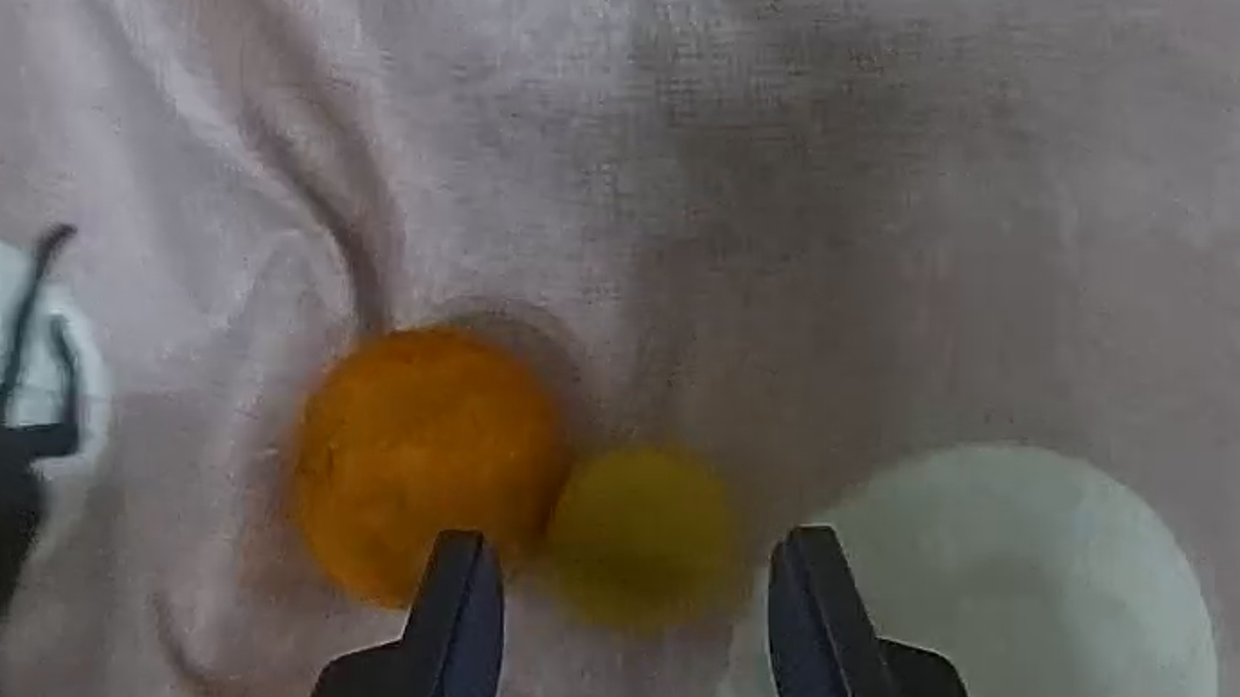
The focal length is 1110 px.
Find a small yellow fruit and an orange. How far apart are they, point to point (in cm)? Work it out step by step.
Small yellow fruit: at (641, 537), depth ~ 14.3 cm
Orange: at (425, 456), depth ~ 14.6 cm
Gap in the image plane ~ 3.1 cm
Depth gap = 14.6 - 14.3 = 0.3 cm
Distance = sqrt(gap in the image plane**2 + depth gap**2) = sqrt(3.1**2 + 0.3**2) = 3.1 cm
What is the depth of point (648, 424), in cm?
16.8
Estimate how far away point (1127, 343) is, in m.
0.144
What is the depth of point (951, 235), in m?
0.158
